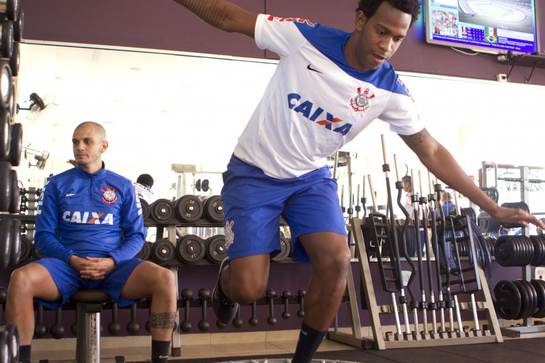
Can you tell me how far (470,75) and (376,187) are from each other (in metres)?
1.31

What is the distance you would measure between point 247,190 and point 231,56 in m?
2.43

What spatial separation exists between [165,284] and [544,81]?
4.40 metres

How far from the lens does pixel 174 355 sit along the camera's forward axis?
11.9 ft

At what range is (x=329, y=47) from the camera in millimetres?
2191

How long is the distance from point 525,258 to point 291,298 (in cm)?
196

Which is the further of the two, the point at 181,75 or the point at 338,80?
the point at 181,75

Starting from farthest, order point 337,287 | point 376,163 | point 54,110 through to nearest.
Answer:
point 376,163 → point 54,110 → point 337,287

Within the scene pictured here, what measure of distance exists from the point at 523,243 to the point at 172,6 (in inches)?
126

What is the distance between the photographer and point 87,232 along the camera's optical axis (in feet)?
8.68

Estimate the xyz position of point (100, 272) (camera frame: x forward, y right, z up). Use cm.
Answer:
(250, -73, -39)

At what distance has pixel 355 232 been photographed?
4108 mm

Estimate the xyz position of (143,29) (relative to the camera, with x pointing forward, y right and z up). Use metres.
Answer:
(4.31, -0.95, 1.12)

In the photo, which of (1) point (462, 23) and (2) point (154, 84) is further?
(1) point (462, 23)

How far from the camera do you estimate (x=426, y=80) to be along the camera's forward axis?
506 centimetres

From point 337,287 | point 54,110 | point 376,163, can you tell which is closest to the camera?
point 337,287

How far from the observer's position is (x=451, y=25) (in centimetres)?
513

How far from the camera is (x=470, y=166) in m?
5.21

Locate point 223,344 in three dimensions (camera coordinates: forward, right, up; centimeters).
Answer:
(413, -34, -115)

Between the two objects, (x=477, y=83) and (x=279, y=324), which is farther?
(x=477, y=83)

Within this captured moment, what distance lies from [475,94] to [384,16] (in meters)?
3.44

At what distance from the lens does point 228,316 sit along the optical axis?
2649 mm

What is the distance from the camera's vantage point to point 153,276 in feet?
8.19
